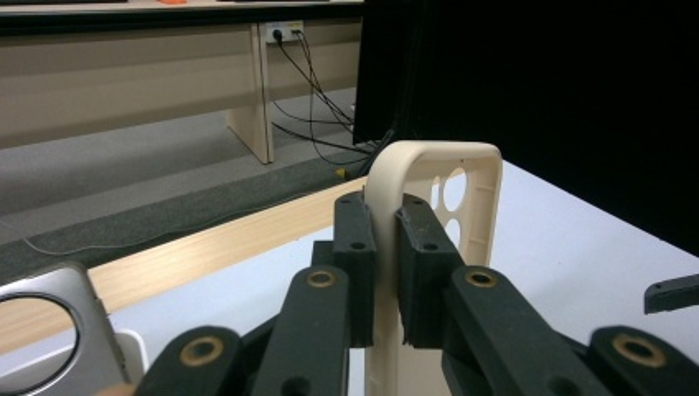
Comparing point (398, 256) and the wall socket at (286, 32), the smaller distance from the camera belongs to point (398, 256).
Measured from the camera, point (197, 291) is thirty-six centimetres away.
The 3D distance between point (68, 203) and the wall socket at (286, 32) comes to one hundred nineteen centimetres.
Straight-line distance, point (109, 175) to point (267, 94): eighty-seven centimetres.
Measured from the camera, the farther of point (267, 94) and point (577, 368) is point (267, 94).
The direct distance between point (398, 256) and point (234, 106) works out to one hundred sixty-six centimetres.
